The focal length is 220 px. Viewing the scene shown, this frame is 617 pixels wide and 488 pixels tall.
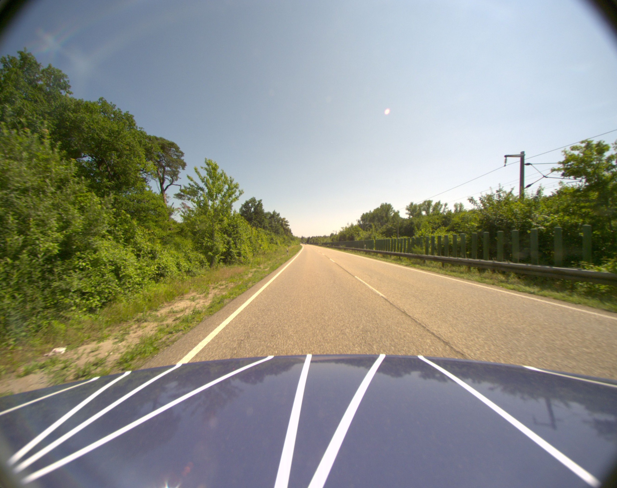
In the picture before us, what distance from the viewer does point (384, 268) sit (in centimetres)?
1386

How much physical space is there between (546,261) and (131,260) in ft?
51.3

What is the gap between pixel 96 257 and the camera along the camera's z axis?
5483 mm

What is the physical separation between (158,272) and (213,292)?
7.26 ft

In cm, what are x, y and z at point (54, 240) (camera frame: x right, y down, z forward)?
(-573, -14, 487)

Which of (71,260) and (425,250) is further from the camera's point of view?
(425,250)

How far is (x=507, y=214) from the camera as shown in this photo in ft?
36.4

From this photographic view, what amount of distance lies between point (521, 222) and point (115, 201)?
101 ft

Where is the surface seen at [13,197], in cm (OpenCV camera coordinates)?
(-578, -95, 422)

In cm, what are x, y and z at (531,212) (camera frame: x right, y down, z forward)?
(1053, -159, 1027)

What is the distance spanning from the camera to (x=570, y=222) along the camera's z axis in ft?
28.6

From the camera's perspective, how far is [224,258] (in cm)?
1657

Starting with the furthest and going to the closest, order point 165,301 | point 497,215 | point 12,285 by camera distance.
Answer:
point 497,215, point 165,301, point 12,285

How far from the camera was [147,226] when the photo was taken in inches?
904

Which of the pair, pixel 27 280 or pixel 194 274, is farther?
pixel 194 274

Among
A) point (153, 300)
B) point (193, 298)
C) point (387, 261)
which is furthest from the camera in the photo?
point (387, 261)

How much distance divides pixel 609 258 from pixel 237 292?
1346 cm

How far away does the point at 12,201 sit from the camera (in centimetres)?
412

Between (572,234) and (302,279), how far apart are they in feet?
35.8

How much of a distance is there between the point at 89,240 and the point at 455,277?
12.7m

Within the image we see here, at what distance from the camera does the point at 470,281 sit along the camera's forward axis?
873cm

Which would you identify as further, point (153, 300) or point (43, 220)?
point (153, 300)

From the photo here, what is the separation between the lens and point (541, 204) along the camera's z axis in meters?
11.3
